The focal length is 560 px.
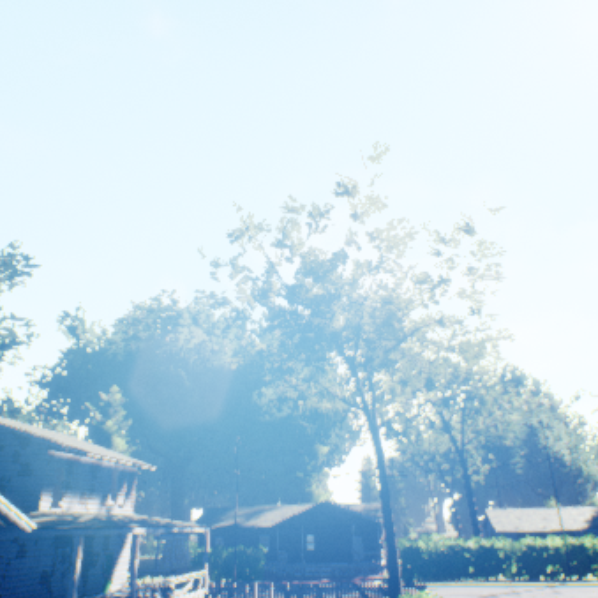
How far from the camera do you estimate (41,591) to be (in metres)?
26.7

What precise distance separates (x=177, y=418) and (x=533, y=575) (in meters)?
45.7

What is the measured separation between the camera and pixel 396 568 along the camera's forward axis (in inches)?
1225

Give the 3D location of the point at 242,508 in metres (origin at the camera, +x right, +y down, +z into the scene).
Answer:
(-6.65, 24.59, 67.58)

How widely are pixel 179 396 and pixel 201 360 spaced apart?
18.6 feet

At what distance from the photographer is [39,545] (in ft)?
87.7

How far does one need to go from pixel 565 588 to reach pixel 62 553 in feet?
110

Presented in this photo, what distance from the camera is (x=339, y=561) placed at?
5791 centimetres

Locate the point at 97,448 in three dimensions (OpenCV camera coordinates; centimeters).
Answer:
(-1205, 892, 3425)

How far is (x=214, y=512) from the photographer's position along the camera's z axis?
67033mm

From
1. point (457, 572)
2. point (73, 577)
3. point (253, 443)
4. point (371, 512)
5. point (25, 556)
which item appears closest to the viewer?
point (73, 577)

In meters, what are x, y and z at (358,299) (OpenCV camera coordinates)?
(3.35, -0.04, 31.55)

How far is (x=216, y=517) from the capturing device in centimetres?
6515

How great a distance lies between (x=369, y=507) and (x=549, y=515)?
776 inches

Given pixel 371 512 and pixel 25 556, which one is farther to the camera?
pixel 371 512

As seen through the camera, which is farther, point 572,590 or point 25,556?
point 572,590

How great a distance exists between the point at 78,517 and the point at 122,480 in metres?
10.2

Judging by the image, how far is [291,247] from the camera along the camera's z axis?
105 feet

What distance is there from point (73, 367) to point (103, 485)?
51.0 metres

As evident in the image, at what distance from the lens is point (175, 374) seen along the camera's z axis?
76.6m

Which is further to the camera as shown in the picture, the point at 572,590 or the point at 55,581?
the point at 572,590

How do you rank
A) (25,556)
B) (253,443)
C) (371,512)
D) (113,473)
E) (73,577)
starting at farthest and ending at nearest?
(253,443), (371,512), (113,473), (25,556), (73,577)

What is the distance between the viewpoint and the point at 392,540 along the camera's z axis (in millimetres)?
31678
